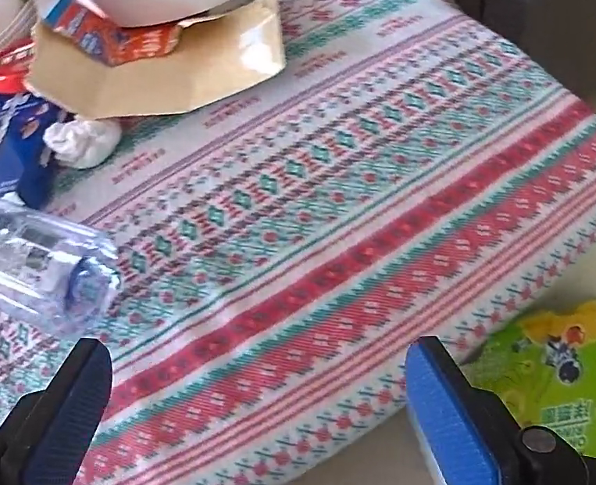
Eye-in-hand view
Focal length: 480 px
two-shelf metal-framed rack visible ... false
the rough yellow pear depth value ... not in view
